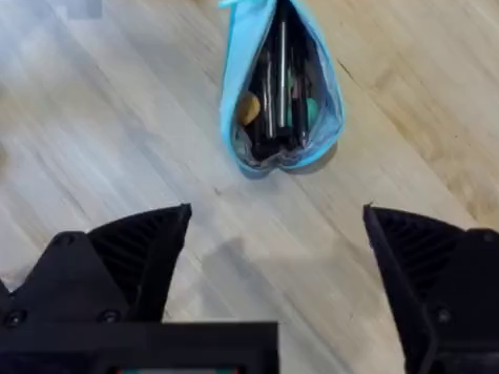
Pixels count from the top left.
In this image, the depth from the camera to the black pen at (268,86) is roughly 419 millimeters.
